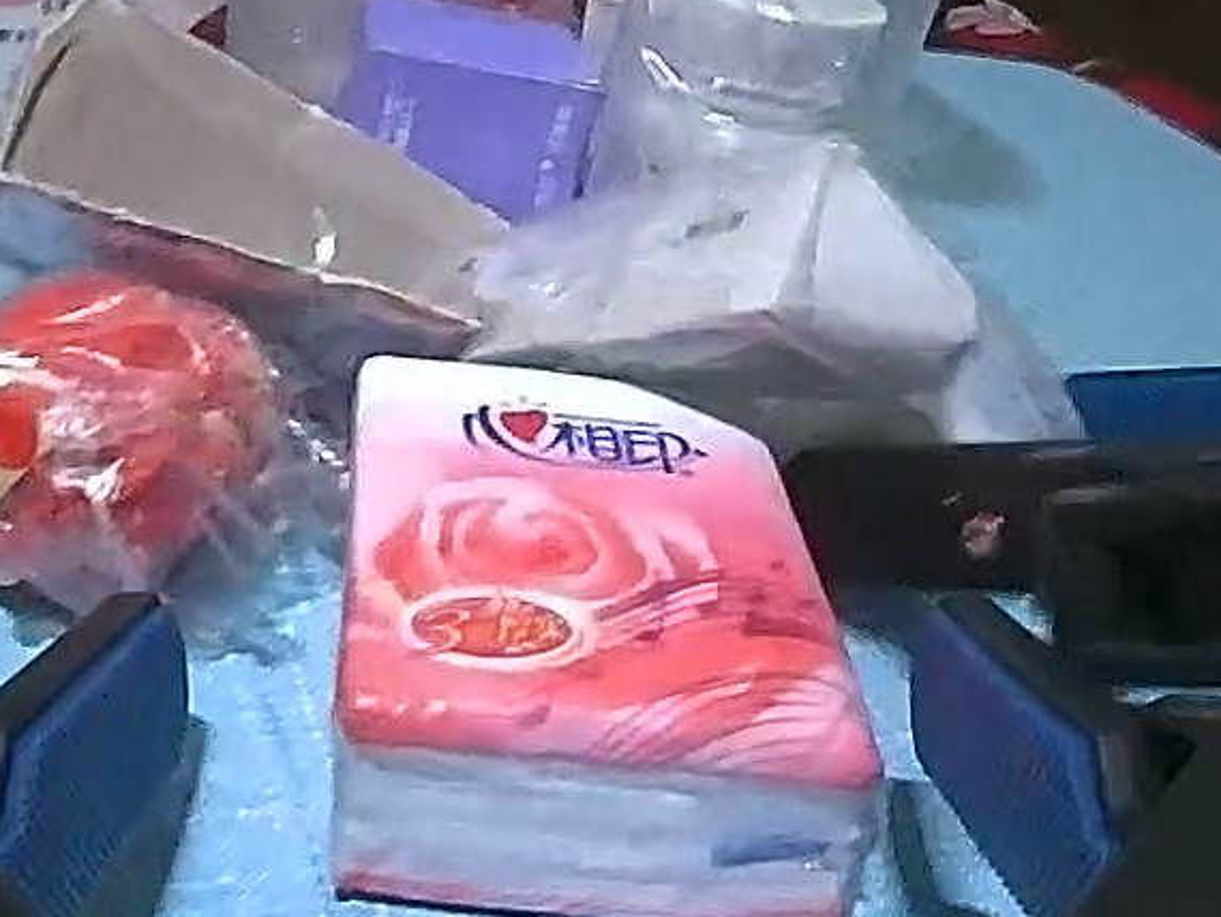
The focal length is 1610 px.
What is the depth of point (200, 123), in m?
0.21
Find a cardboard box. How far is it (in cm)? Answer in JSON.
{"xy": [221, 176], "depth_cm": 21.1}
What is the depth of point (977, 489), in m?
0.17
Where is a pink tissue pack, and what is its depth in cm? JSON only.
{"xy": [594, 654], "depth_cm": 14.8}
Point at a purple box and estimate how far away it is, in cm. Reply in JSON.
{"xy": [468, 99], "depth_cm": 25.6}
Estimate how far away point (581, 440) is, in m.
0.18
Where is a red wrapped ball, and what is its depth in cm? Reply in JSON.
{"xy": [88, 423], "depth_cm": 17.7}
